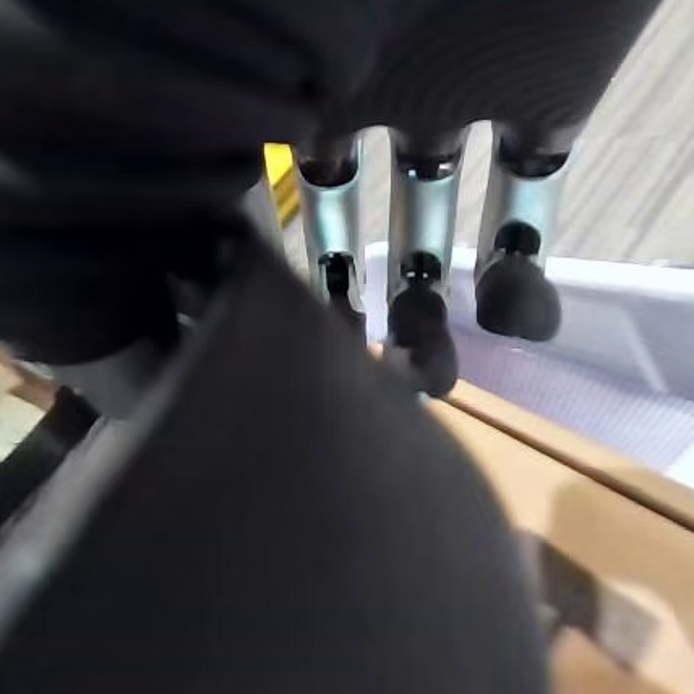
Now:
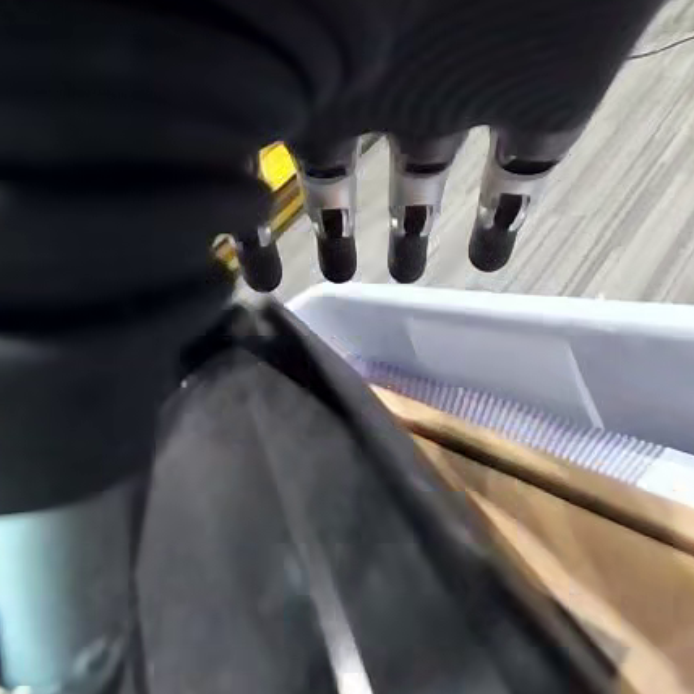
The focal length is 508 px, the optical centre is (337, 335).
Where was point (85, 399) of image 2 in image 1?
on the gripper
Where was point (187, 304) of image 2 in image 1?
on the gripper
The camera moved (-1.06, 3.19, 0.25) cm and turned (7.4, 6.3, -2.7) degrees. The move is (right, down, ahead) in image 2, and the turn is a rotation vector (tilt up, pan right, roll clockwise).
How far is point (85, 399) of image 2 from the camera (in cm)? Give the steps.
Same point in image 1: it moves with the camera, so can't triangulate
Depth by eye ≈ 6.5 cm
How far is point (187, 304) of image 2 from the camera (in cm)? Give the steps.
Same point in image 1: it moves with the camera, so can't triangulate
Depth by eye ≈ 7.3 cm
